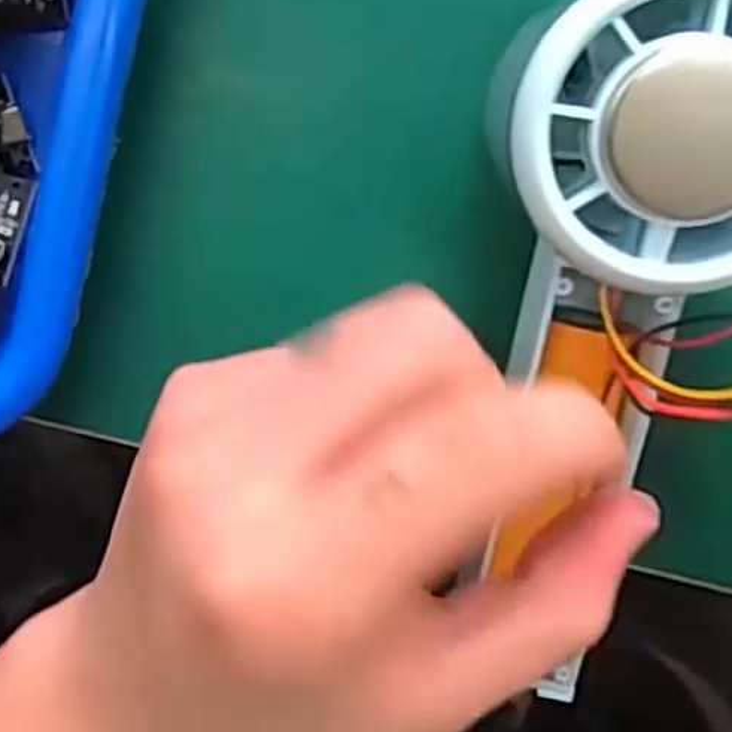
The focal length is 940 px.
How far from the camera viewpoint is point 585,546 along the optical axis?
18.0 cm

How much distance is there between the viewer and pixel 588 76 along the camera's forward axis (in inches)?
6.45

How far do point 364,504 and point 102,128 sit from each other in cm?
9.9

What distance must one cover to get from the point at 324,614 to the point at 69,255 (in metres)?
0.095

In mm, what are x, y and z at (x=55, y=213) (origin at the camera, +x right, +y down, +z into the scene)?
(-65, -32, 189)

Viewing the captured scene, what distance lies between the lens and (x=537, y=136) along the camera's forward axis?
0.544 feet

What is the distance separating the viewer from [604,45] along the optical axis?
162 millimetres

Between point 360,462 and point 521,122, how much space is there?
0.067 m

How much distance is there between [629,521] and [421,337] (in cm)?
5.5

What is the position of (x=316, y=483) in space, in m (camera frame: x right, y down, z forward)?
(-0.008, 0.018, 0.151)

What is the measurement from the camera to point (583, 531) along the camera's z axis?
0.181 meters

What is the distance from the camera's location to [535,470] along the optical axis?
149 mm

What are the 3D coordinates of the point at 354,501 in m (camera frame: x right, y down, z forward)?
(-0.002, 0.020, 0.147)

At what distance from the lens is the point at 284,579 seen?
5.72 inches

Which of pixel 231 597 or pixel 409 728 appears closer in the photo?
pixel 231 597

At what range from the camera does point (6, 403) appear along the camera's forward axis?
194 mm

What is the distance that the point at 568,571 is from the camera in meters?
0.179

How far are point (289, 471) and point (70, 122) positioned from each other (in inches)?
3.48
